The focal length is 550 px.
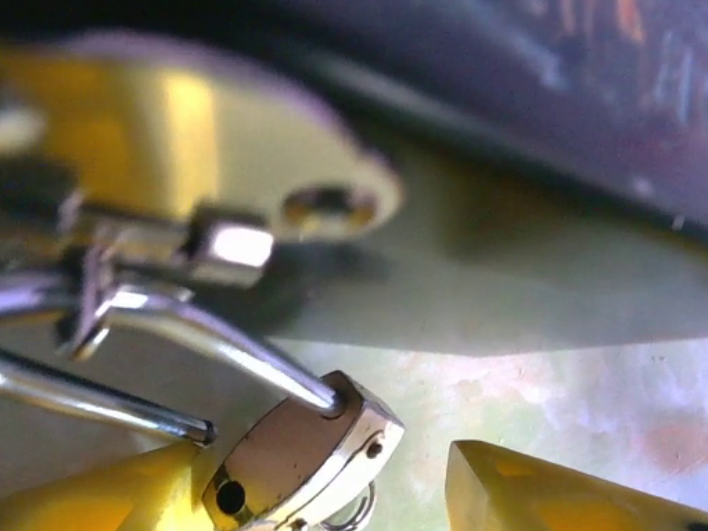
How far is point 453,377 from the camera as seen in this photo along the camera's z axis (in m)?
0.14

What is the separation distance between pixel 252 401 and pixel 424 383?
4.7 centimetres

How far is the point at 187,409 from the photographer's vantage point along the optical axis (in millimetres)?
99

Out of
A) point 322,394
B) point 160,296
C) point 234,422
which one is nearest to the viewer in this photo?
point 160,296

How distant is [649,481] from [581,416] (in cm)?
4.3

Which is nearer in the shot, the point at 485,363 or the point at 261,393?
the point at 261,393

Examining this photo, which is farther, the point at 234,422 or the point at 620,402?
the point at 620,402

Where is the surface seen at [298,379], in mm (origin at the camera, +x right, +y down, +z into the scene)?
(-7, 15, 73)

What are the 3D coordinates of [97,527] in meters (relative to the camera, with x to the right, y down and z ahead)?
(-0.034, 0.034, 0.069)

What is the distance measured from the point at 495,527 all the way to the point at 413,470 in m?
0.06

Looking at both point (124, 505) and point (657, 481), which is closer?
point (124, 505)

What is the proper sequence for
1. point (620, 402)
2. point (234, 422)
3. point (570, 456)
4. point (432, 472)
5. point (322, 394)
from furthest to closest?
point (620, 402)
point (570, 456)
point (432, 472)
point (234, 422)
point (322, 394)

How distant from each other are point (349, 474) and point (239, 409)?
3.2 cm

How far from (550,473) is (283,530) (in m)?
0.04

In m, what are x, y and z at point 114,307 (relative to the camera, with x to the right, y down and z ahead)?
(-0.024, 0.004, 0.052)

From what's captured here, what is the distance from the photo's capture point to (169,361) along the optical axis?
0.10 metres

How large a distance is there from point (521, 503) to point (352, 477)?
0.03m

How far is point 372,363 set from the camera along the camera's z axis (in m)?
0.13

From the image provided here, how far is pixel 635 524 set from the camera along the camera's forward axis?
2.62 inches

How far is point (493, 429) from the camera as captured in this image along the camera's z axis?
14.7cm

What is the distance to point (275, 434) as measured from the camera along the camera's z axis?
0.09 m

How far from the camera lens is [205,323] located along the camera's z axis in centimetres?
6.0

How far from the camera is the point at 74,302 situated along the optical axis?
0.05 meters
